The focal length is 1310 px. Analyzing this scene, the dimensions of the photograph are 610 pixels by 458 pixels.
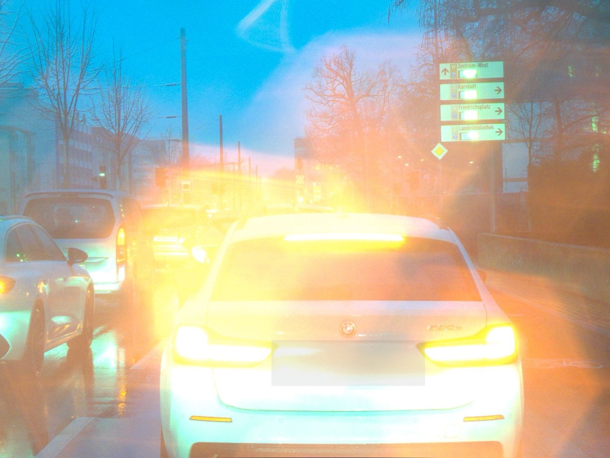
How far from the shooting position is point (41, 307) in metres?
10.8

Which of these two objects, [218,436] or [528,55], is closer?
[218,436]

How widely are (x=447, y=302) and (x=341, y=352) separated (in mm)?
530

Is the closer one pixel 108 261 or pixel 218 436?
pixel 218 436

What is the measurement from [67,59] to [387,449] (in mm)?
29460

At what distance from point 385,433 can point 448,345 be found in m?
0.49

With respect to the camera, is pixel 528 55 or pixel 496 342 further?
pixel 528 55

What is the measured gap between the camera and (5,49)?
24.9 metres

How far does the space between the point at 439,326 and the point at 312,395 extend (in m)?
0.65

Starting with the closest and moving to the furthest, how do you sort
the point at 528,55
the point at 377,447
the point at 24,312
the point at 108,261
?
1. the point at 377,447
2. the point at 24,312
3. the point at 108,261
4. the point at 528,55

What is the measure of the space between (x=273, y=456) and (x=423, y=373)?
2.52 ft

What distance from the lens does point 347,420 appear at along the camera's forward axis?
5876 millimetres

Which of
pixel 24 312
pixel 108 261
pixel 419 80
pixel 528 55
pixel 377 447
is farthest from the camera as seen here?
pixel 419 80

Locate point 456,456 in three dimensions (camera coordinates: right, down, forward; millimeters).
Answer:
(680, 1013, 5861)

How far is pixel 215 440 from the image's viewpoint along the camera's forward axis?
19.3 ft

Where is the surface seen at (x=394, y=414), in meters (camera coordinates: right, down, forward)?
(0.40, 0.83, 5.87)

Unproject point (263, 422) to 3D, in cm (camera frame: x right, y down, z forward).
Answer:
(-19, 86, 587)

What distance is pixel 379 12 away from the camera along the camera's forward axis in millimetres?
35568

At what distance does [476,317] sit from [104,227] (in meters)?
13.2

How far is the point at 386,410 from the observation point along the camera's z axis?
5865mm

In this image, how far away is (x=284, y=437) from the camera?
584cm

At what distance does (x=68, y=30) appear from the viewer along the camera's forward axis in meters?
34.0

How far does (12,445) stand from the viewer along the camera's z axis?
10633mm
